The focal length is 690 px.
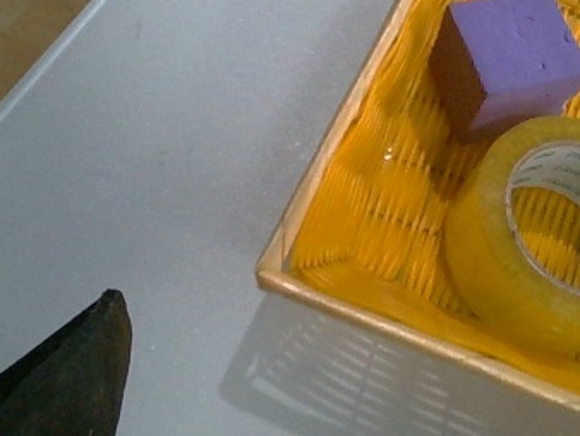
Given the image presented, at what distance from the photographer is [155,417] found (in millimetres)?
332

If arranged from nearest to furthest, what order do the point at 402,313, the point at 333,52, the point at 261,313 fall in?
the point at 402,313
the point at 261,313
the point at 333,52

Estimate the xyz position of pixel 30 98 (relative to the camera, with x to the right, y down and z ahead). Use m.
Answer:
(-0.148, -0.068, 0.397)

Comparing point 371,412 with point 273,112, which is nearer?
point 371,412

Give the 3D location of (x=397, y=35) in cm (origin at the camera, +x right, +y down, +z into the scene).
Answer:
(5.4, -9.1, 33.4)

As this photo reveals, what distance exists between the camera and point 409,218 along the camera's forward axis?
1.193 feet

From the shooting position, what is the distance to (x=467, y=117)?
354 millimetres

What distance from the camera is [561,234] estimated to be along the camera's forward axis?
364 millimetres

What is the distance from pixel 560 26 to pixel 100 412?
32.2 cm

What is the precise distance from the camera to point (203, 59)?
41.2 cm

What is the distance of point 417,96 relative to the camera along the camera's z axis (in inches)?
15.39

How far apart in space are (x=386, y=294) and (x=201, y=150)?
138 millimetres

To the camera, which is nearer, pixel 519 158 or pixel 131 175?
pixel 519 158

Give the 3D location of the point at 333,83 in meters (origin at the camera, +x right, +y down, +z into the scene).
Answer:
(0.026, -0.081, 0.407)

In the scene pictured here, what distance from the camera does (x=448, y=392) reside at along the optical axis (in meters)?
0.34

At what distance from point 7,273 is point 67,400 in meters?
0.30

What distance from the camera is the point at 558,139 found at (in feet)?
1.07

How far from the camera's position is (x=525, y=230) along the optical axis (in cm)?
36.4

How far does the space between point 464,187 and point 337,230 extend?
0.07m

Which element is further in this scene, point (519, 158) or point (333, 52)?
point (333, 52)

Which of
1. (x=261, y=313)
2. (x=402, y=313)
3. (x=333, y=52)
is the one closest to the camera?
(x=402, y=313)

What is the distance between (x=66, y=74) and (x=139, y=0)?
0.07 metres

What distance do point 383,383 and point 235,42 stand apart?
0.22m
